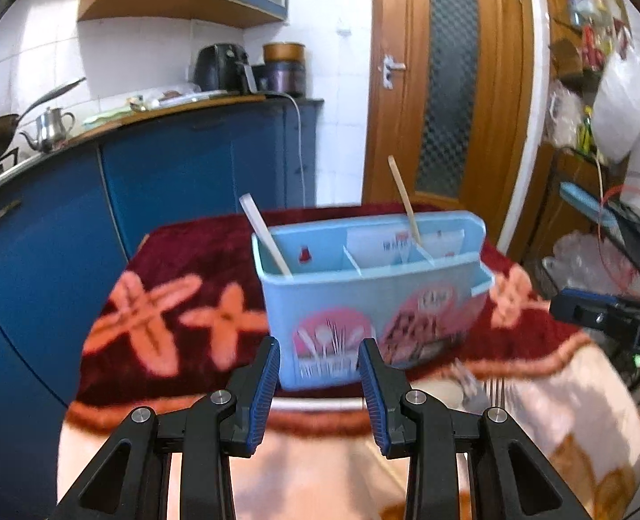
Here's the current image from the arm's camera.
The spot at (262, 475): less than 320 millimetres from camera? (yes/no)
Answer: yes
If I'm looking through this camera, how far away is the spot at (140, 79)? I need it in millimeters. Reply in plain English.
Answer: It's roughly 789 millimetres from the lens.
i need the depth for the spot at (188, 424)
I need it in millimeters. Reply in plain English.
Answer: Its depth is about 60 millimetres.
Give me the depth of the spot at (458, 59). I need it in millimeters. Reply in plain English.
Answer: It's 951 millimetres away.
